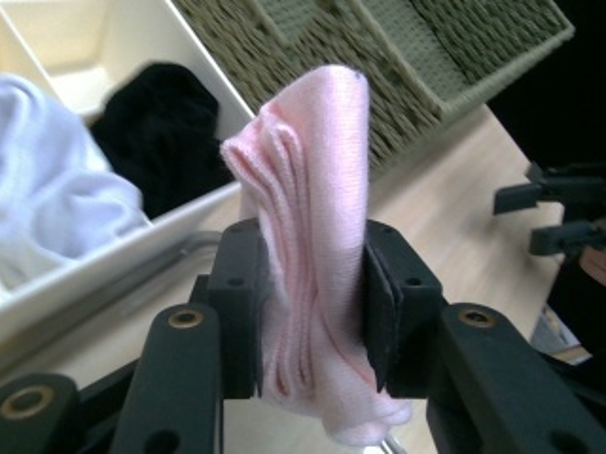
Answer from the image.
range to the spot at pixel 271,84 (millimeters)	251
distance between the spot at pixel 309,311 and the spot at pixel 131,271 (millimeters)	139
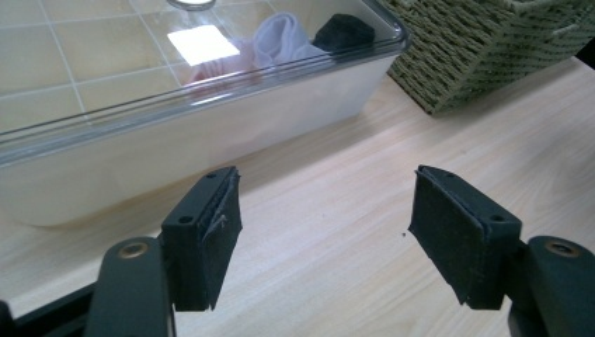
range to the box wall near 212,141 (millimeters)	193
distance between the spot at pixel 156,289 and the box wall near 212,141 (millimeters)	146
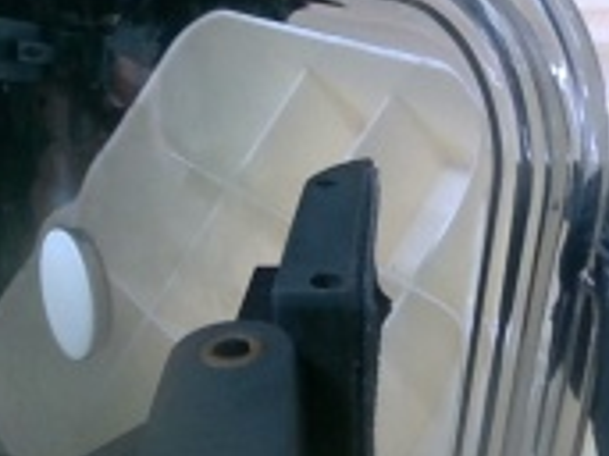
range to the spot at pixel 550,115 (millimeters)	84
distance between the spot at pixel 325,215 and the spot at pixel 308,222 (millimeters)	3
